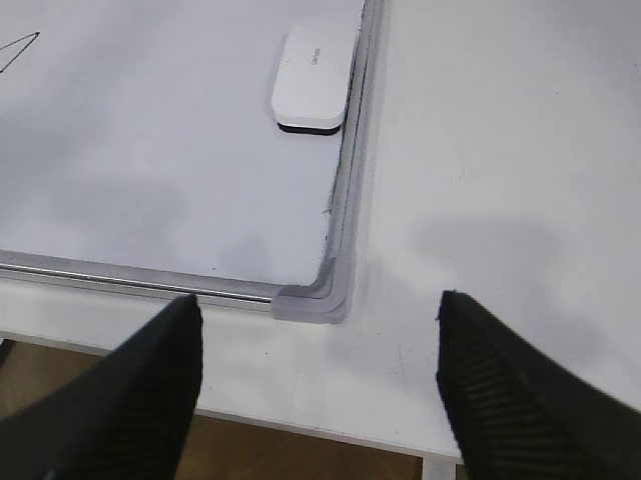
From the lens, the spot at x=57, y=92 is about 457 millimeters away.
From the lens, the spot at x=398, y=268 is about 353 millimeters away.
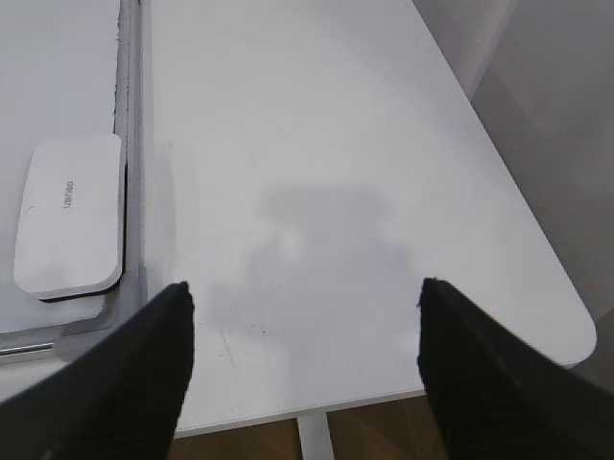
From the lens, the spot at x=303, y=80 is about 480 millimeters away.
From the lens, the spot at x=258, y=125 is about 436 millimeters away.
